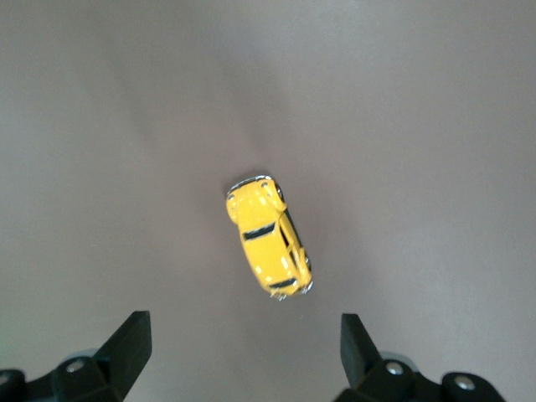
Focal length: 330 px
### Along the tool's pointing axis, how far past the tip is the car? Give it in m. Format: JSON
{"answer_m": 0.100}

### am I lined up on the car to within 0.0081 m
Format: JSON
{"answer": false}

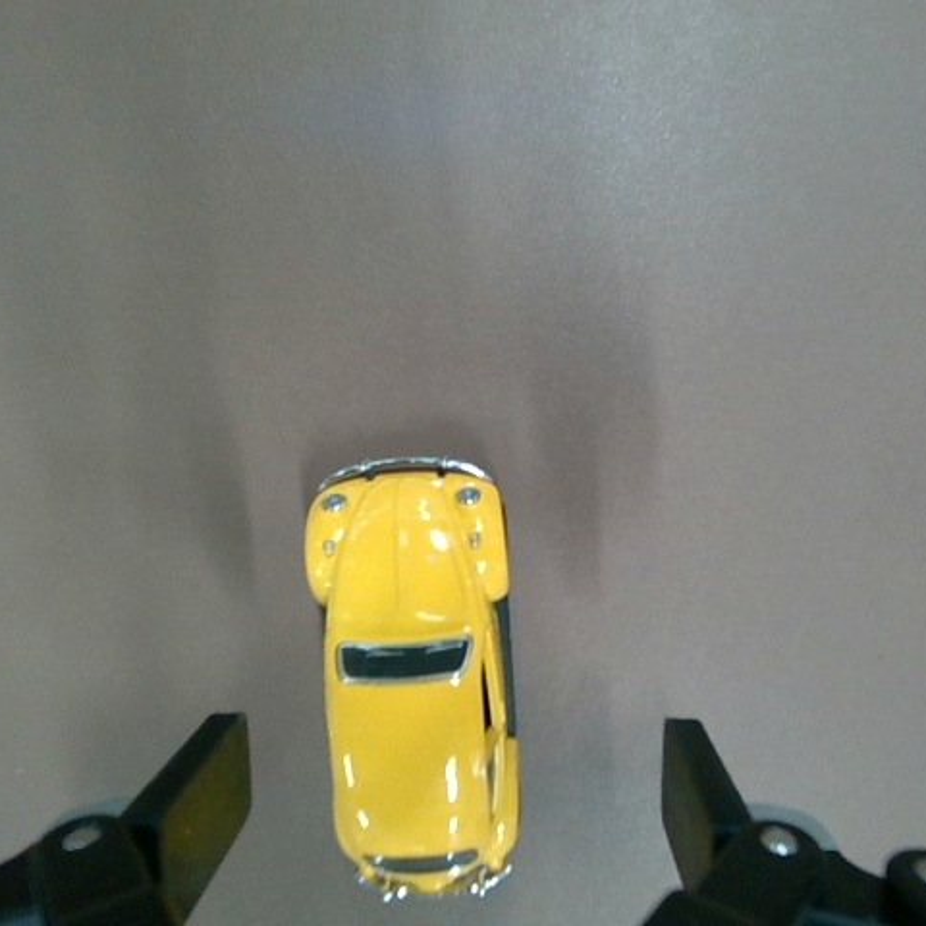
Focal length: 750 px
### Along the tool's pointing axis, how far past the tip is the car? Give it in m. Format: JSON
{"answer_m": 0.006}

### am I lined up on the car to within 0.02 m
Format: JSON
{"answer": false}

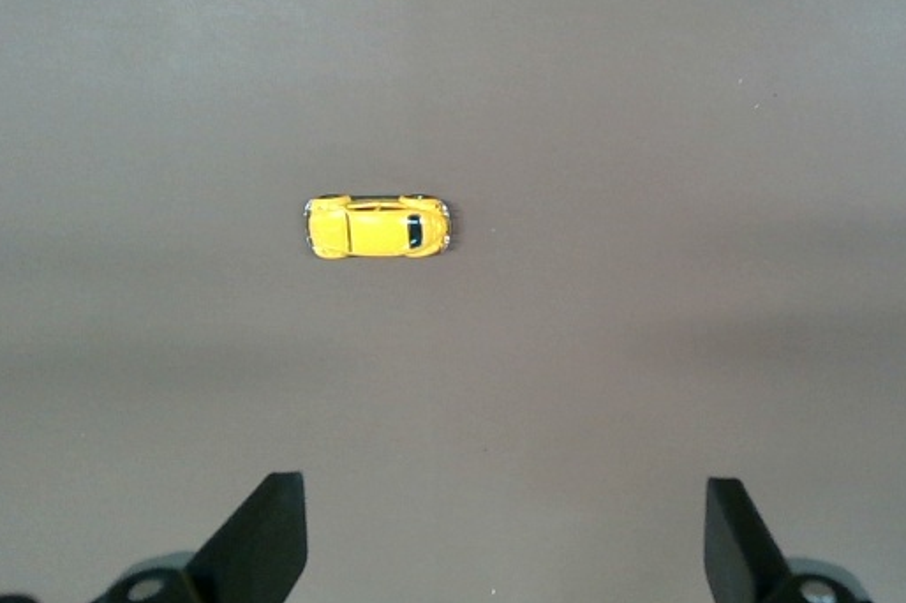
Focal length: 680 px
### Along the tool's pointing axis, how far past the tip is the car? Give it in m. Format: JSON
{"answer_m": 0.346}

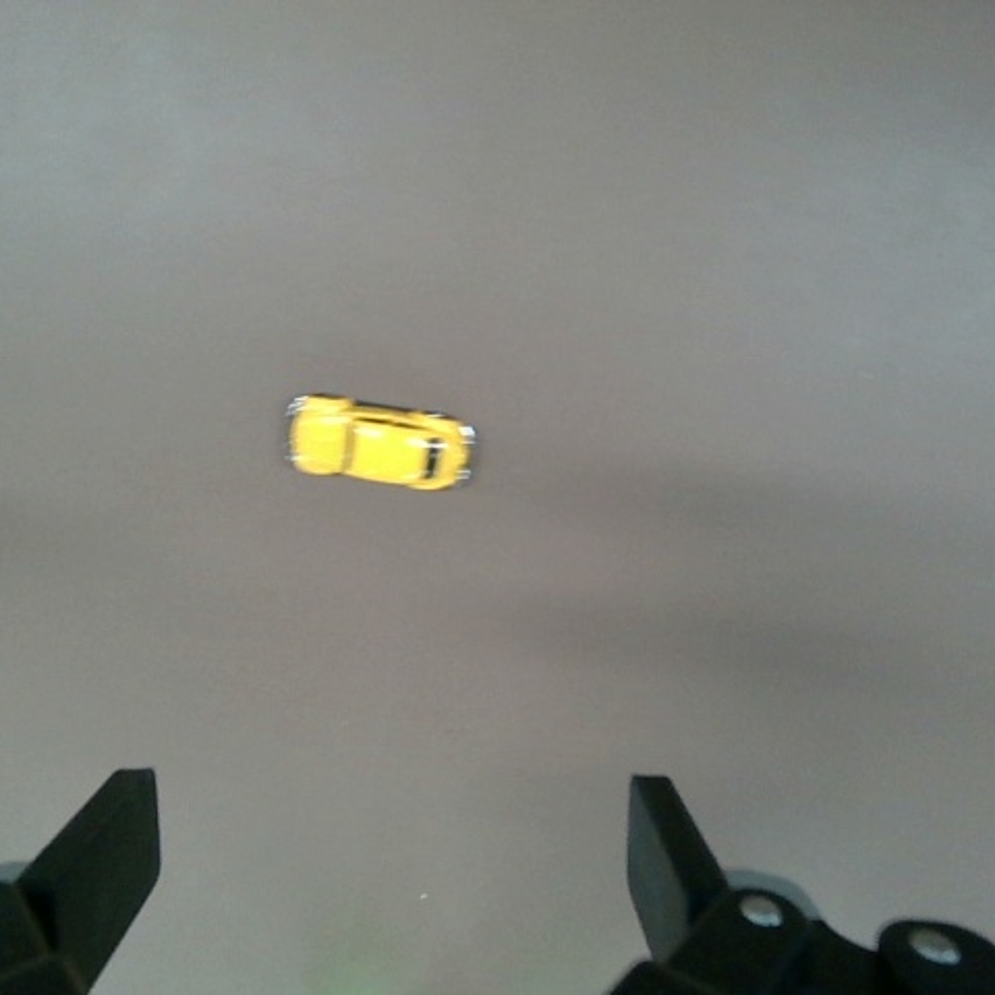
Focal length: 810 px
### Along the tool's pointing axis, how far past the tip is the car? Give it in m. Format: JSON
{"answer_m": 0.322}

